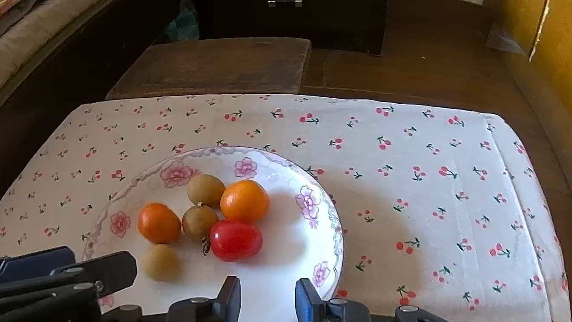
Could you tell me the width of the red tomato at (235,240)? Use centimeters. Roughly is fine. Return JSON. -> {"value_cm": 4}
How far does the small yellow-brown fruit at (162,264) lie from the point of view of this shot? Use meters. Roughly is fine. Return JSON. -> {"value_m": 0.21}
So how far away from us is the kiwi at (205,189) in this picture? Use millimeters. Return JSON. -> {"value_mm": 244}
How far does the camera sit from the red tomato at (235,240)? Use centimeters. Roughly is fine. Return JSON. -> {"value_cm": 21}
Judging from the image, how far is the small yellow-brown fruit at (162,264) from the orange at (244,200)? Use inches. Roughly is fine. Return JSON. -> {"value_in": 3}
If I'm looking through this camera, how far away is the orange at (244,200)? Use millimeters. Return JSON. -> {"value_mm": 229}
